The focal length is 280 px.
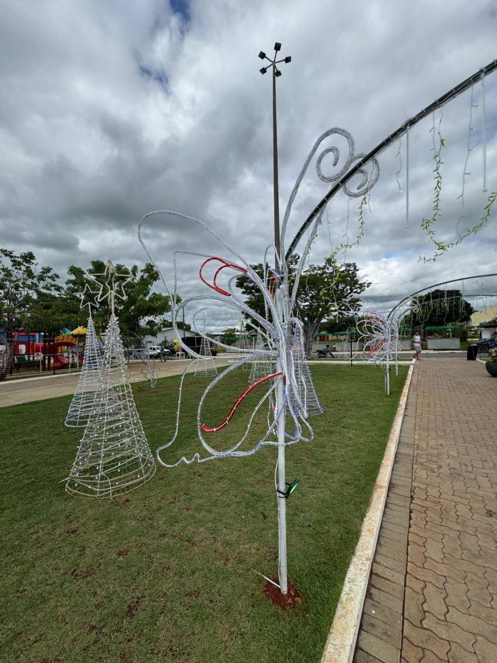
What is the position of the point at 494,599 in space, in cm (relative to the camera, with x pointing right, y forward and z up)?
(163, 186, -178)

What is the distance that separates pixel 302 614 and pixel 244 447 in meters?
2.73

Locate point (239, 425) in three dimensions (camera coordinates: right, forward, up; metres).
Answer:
(-0.19, 5.60, -1.88)

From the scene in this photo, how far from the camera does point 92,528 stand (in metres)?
2.65

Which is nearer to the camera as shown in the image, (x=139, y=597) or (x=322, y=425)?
(x=139, y=597)

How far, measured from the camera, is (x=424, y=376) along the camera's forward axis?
38.1 feet

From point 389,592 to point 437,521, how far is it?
1109mm

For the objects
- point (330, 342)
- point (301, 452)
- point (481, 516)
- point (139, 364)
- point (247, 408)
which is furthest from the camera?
point (330, 342)

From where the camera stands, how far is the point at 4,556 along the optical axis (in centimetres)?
232

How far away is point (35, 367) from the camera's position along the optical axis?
2109 centimetres

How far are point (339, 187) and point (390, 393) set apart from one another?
318 inches

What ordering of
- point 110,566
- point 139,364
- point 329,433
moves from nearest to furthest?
point 110,566
point 329,433
point 139,364

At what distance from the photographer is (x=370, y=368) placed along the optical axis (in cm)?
1528

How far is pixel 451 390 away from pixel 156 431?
868cm

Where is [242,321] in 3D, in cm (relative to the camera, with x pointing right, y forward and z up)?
(-4, 191, 7)

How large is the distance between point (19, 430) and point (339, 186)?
7.24m

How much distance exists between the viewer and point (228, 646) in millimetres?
1558

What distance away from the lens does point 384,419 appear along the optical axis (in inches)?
224

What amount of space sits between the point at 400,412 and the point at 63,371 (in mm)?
19821

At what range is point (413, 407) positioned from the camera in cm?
680

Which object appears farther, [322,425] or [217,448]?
[322,425]

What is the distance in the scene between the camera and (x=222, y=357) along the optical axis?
47.2 inches

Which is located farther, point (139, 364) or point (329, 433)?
point (139, 364)
